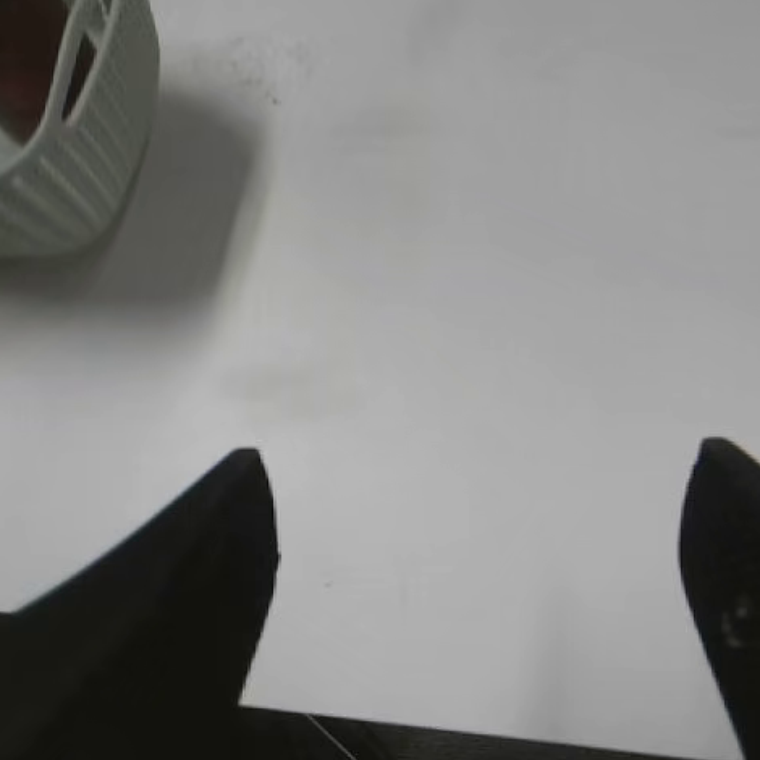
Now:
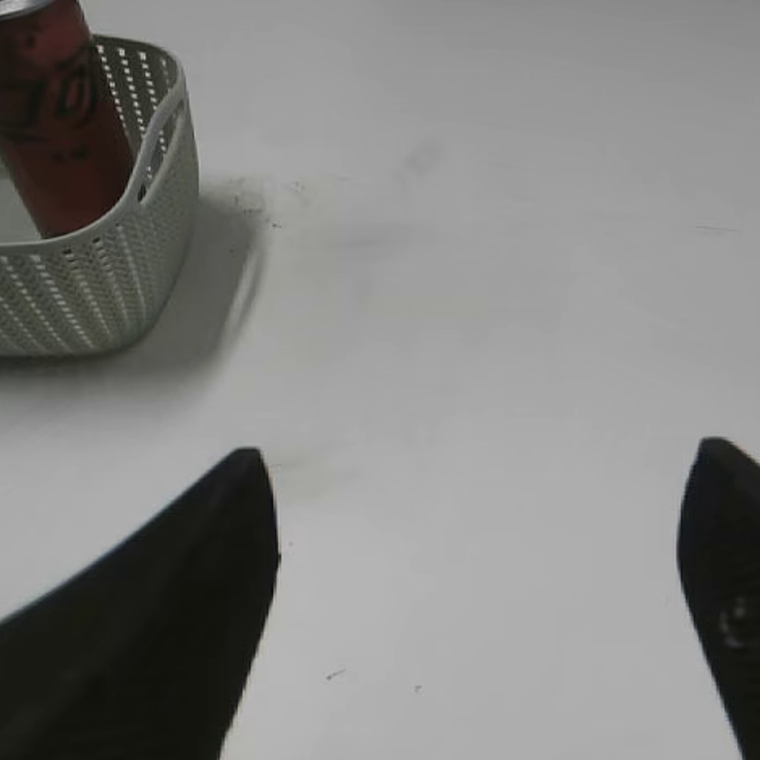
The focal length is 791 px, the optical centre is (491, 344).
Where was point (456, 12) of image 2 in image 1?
out of view
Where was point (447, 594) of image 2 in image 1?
[435, 522]
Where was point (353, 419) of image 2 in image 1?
[354, 340]
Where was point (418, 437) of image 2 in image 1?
[416, 364]
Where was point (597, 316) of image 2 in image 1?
[605, 236]
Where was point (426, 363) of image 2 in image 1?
[428, 281]
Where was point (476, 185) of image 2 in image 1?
[493, 59]
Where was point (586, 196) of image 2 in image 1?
[612, 81]
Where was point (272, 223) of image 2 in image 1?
[272, 98]
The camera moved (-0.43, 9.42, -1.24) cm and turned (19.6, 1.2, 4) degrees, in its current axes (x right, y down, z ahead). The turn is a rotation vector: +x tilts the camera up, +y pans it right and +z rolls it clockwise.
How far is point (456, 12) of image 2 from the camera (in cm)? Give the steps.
Same point in image 1: out of view, so can't triangulate
Depth by eye: about 59.0 cm
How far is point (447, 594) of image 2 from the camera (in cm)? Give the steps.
Same point in image 1: (435, 522)
Lens distortion: small
Corrected for the turn = (435, 522) rotated by (-19.6, -1.2, -4) degrees = (433, 849)
Parallax in y = 849 - 594 = 255 px
Pixels from centre = 849 - 344 = 505 px
Depth = (focal length * move down - pixels from centre * move ahead) / parallax = (791 * 9.42 - 505 * (-1.24)) / 255 = (7451.22 - (-626.2)) / 255 = 8077.42 / 255 = 31.7 cm
